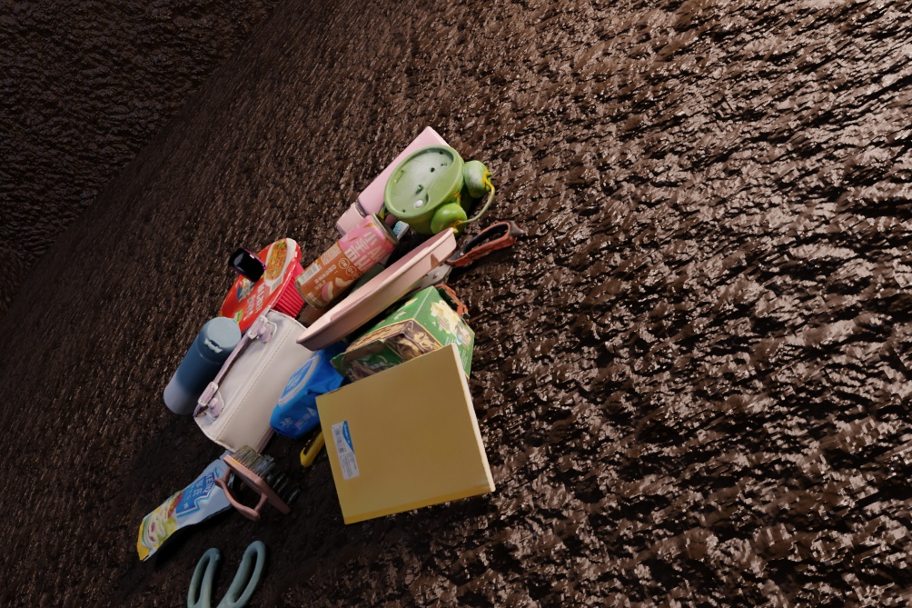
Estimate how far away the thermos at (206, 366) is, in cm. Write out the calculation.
Edge pixels: (231, 318), (170, 411)
Physical size parallel to the image plane ≈ 17.2 cm
Size in pixels = √((231 − 170)² + (411 − 318)²) = 111 px
Focal length ≈ 830 px
Depth = focal length × physical size ÷ size in pixels = 830 × 17.2 ÷ 111 = 128.6 cm
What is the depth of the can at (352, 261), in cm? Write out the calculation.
Edge pixels: (304, 299), (389, 228)
Physical size parallel to the image plane ≈ 15.1 cm
Size in pixels = √((389 − 304)² + (299 − 228)²) = 111 px
Depth = focal length × physical size ÷ size in pixels = 830 × 15.1 ÷ 111 = 112.9 cm
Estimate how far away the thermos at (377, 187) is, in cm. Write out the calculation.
Edge pixels: (338, 232), (438, 134)
Physical size parallel to the image plane ≈ 20.5 cm
Size in pixels = √((438 − 338)² + (232 − 134)²) = 140 px
Depth = focal length × physical size ÷ size in pixels = 830 × 20.5 ÷ 140 = 121.5 cm
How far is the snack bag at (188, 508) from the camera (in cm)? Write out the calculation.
Edge pixels: (221, 456), (141, 560)
Physical size parallel to the image plane ≈ 18.5 cm
Size in pixels = √((221 − 141)² + (560 − 456)²) = 131 px
Depth = focal length × physical size ÷ size in pixels = 830 × 18.5 ÷ 131 = 117.2 cm
